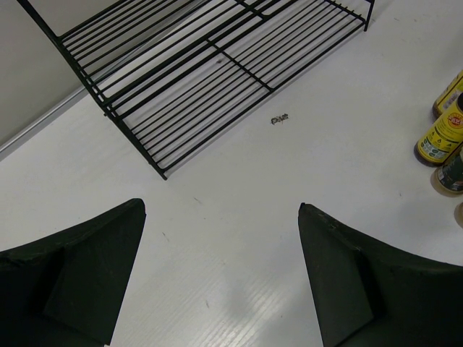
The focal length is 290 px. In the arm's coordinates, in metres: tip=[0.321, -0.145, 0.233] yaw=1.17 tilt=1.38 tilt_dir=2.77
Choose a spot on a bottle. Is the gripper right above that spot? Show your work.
Bottle: pixel (443, 139)
Where the gripper would land: (256, 276)
Offset right in the picture ≈ 0.227 m
Offset up in the picture ≈ 0.139 m
Picture right, in the arm's axes = (cos(yaw), sin(yaw)) = (cos(1.17), sin(1.17)) = (0.390, 0.921)
Picture up, in the arm's axes = (-sin(yaw), cos(yaw)) = (-0.921, 0.390)
Move = offset right × picture right + offset up × picture up = 0.227 × (0.390, 0.921) + 0.139 × (-0.921, 0.390) = (-0.039, 0.263) m
New position = tip + move = (0.321, -0.145) + (-0.039, 0.263) = (0.282, 0.118) m
Length of the move = √((-0.039)² + 0.263²) = 0.266 m
Lined up (within 0.02 m)? 0.266 ≥ 0.02, so no
